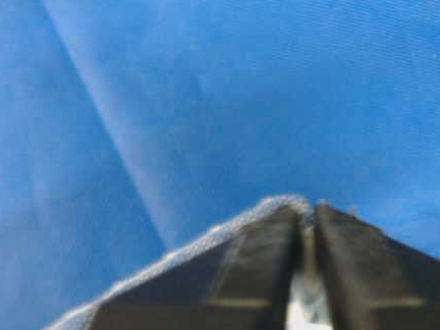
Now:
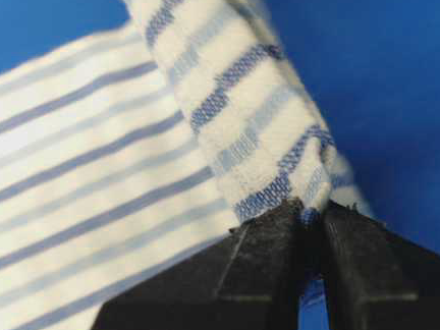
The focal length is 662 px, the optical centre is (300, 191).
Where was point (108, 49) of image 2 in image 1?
out of view
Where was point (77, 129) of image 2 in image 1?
out of view
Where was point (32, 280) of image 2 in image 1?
out of view
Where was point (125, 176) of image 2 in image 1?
out of view
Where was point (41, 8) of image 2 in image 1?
out of view
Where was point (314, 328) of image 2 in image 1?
out of view
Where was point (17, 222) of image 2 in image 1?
out of view
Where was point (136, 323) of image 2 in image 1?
on the gripper
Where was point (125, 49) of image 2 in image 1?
out of view
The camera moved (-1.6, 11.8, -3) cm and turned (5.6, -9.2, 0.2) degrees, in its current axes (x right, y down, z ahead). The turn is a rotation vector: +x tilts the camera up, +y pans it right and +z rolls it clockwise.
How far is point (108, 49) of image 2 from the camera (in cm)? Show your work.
In image 1: out of view, so can't triangulate
Depth by eye: about 27.3 cm
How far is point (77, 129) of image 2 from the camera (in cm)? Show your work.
In image 1: out of view, so can't triangulate
Depth by eye: about 26.3 cm
